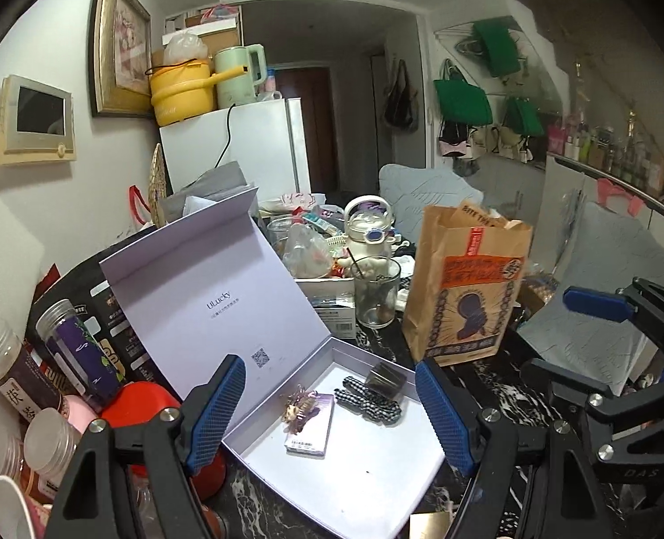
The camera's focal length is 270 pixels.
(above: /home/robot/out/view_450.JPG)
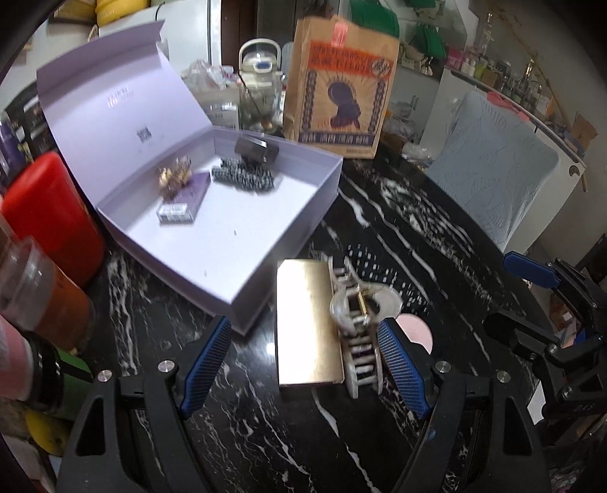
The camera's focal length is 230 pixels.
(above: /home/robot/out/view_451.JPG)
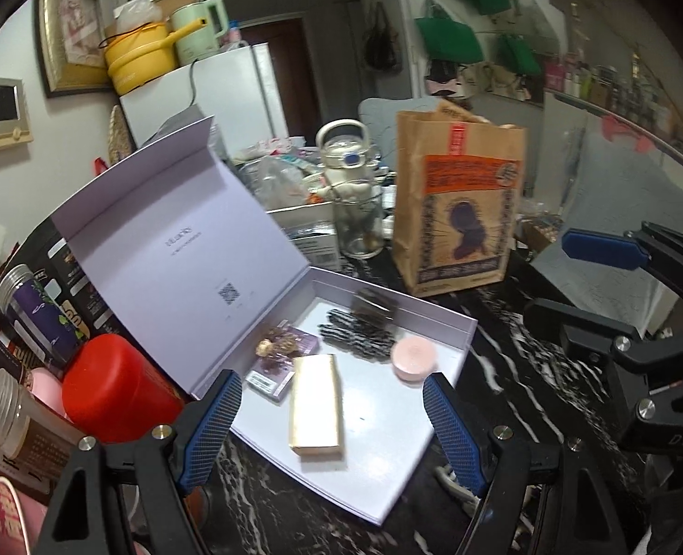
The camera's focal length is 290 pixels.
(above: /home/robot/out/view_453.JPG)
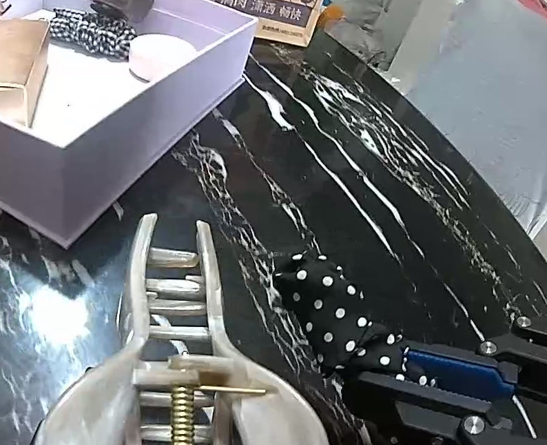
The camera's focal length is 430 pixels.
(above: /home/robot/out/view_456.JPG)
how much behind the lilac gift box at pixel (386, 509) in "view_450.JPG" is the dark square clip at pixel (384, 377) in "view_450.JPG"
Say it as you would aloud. Eleven centimetres
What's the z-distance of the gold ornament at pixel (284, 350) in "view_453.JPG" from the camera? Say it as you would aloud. Thirty-one centimetres
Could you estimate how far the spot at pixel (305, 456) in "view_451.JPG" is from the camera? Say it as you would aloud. Thirteen centimetres
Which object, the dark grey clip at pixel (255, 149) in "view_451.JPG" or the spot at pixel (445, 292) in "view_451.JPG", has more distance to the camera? The dark grey clip at pixel (255, 149) in "view_451.JPG"
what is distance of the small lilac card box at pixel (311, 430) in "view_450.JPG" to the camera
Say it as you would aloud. Thirty centimetres
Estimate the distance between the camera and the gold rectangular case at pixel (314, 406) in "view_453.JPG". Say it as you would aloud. Twenty-four centimetres
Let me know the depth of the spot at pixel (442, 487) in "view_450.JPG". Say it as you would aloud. Twenty-three centimetres
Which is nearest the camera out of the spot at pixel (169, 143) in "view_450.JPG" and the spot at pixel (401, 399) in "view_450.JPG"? The spot at pixel (401, 399) in "view_450.JPG"
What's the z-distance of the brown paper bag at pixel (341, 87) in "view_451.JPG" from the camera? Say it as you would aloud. Twenty-seven centimetres
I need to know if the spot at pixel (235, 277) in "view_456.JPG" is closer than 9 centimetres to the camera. Nope
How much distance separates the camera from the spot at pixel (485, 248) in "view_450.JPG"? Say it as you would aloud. Twenty-nine centimetres
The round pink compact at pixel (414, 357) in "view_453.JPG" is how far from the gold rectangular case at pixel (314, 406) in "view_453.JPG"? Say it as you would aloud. Twelve centimetres
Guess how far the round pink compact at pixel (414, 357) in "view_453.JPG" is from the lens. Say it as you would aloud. Twenty-nine centimetres
